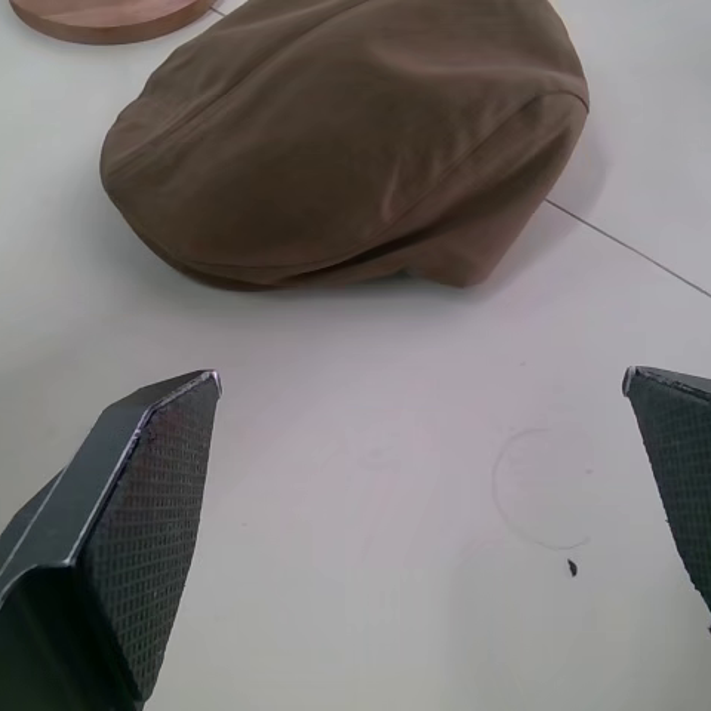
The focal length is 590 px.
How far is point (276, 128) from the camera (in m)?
0.242
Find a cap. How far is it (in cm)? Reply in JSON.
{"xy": [345, 141], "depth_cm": 23.5}
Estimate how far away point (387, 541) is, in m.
0.221
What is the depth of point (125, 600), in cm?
6.4
